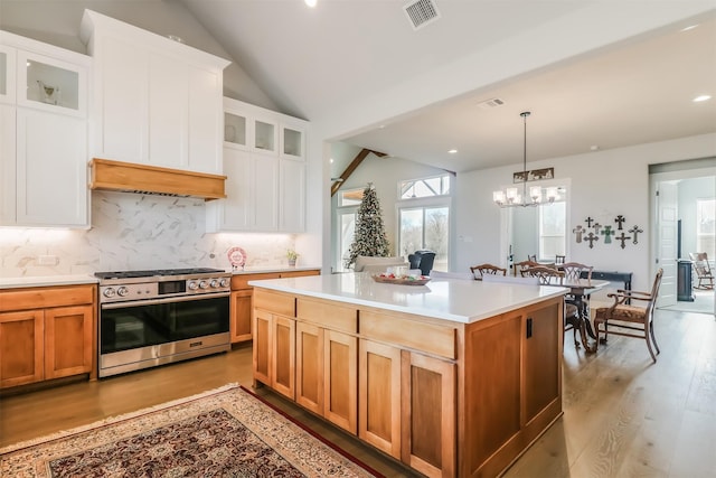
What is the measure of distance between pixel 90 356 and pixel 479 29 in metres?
4.30

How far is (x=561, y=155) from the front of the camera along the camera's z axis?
22.4 ft

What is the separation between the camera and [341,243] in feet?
37.7

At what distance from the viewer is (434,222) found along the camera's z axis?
919cm

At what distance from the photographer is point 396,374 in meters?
1.86

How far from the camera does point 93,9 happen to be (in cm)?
376

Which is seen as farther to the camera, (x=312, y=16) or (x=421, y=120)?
(x=421, y=120)

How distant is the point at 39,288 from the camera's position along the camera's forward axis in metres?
2.90

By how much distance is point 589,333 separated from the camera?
4.16 m

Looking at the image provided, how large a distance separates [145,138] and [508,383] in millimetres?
3767

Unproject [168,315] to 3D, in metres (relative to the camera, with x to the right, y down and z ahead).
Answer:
(-1.84, 0.74, 3.52)

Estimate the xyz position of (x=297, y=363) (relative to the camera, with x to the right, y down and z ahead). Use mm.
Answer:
(-421, 858, 2502)

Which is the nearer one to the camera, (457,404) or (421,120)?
(457,404)

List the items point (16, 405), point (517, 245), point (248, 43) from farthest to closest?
point (517, 245), point (248, 43), point (16, 405)

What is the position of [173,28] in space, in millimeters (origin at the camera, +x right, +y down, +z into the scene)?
(-2225, -2543, 4379)

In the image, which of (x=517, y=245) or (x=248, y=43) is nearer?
(x=248, y=43)

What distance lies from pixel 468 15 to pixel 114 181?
3432 mm

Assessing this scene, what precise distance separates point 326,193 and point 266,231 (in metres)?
0.97

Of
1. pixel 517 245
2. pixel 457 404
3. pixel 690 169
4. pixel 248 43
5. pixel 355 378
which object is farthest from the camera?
pixel 517 245

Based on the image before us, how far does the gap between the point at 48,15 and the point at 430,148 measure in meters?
5.31

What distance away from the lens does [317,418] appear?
249cm

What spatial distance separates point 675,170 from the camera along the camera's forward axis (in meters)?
6.02

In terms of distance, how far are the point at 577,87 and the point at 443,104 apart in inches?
67.7
